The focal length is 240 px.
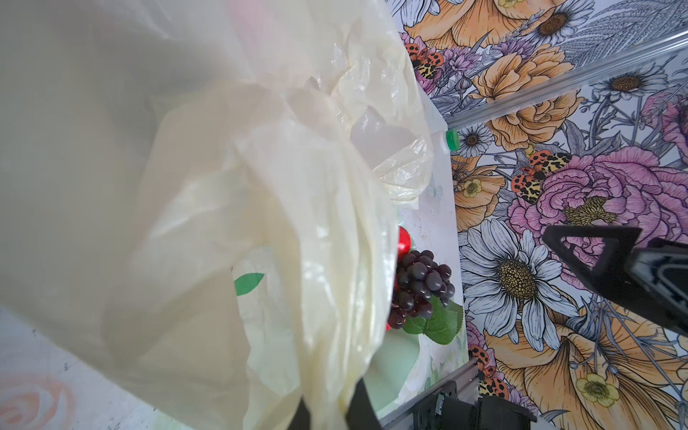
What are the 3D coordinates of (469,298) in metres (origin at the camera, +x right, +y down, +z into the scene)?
(0.425, 0.270, 0.764)

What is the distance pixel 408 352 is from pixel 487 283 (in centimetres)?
56.6

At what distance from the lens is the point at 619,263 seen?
0.222 metres

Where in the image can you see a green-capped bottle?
(452,140)

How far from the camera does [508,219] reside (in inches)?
29.07

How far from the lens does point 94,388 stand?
152 millimetres

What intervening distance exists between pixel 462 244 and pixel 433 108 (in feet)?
1.410

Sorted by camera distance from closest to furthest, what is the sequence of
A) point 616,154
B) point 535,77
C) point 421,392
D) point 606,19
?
point 421,392
point 606,19
point 616,154
point 535,77

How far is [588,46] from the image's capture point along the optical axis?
0.616 m

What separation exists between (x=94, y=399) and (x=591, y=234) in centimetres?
40.7

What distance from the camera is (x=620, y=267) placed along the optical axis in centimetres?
22.3

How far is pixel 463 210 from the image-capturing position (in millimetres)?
834

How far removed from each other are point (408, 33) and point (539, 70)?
0.412 meters

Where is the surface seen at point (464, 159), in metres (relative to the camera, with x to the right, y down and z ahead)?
(0.465, -0.159, 0.870)

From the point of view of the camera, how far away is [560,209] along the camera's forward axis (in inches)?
26.08

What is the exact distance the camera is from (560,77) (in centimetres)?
70.0

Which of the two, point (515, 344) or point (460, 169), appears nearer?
point (515, 344)
